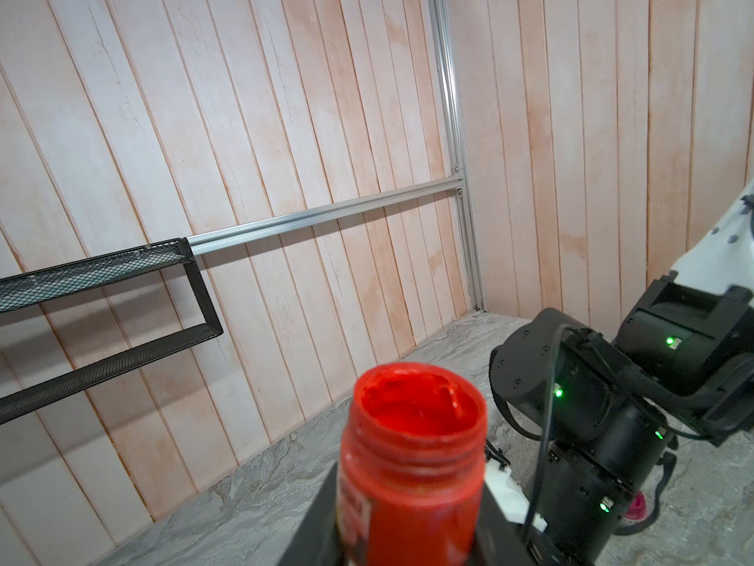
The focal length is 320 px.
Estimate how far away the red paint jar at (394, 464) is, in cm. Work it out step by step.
True span ≈ 2.8 cm
Edges: (340, 461), (484, 470)
Span in pixels = sqrt((484 - 340)^2 + (470 - 461)^2) = 144 px
Distance from the camera = focal length * true span / span in pixels = 320 * 2.8 / 144 = 6.2 cm
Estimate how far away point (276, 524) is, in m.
0.44
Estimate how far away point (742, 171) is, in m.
0.52
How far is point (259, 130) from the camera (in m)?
0.58
